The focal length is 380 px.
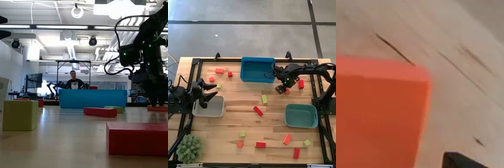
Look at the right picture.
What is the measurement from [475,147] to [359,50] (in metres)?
0.051

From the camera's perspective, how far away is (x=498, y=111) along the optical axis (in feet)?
0.415

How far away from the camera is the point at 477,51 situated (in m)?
0.118

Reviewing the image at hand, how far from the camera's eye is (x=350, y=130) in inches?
3.91

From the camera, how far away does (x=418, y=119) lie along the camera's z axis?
103 millimetres

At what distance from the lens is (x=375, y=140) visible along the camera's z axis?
10.2 centimetres

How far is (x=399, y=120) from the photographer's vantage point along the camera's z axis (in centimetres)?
10.1

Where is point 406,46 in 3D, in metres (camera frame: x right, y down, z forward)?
(-0.004, -0.011, 0.112)

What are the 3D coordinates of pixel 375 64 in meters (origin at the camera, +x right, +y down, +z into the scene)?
(-0.013, -0.005, 0.105)

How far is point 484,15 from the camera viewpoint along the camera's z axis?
11.4 cm

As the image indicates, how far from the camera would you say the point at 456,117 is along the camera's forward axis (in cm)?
12.4

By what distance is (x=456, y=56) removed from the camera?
0.116 metres

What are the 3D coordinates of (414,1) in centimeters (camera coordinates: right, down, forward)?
(-0.2, -2.3, 10.8)
